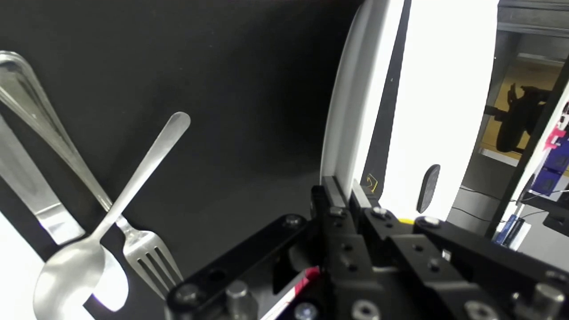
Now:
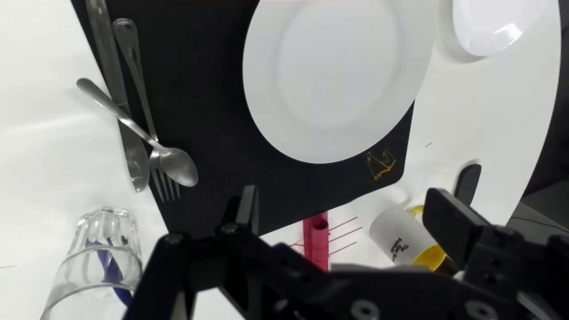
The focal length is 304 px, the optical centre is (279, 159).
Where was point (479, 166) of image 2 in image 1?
[438, 166]
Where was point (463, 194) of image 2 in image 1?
[427, 195]
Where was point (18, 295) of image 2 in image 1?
out of view
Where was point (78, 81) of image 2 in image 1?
out of view
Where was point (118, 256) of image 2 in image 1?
out of view
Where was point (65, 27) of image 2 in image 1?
out of view
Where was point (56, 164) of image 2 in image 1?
out of view
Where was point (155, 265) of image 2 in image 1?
on the gripper
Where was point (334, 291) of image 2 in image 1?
on the gripper
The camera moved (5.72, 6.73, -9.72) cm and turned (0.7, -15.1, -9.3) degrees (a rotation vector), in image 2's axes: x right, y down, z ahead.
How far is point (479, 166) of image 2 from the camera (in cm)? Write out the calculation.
In image 1: (438, 166)
Lens distortion: small
With the camera's turn undone = (438, 166) rotated by (-0.7, 15.1, 9.3) degrees = (555, 210)
Shift in x = 555 - 479 = 76 px
Pixels from centre = 555 - 279 = 276 px
Depth = (focal length * move right - pixels from centre * move ahead) / shift = (304 * 5.72 - 276 * (-9.72)) / 76 = (1738.88 - (-2682.72)) / 76 = 4421.6 / 76 = 58.2 cm
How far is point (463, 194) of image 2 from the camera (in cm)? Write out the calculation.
In image 1: (427, 195)
Lens distortion: small
With the camera's turn undone = (427, 195) rotated by (-0.7, 15.1, 9.3) degrees = (533, 241)
Shift in x = 533 - 463 = 70 px
Pixels from centre = 533 - 279 = 254 px
Depth = (focal length * move right - pixels from centre * move ahead) / shift = (304 * 5.72 - 254 * (-9.72)) / 70 = (1738.88 - (-2468.88)) / 70 = 4207.76 / 70 = 60.1 cm
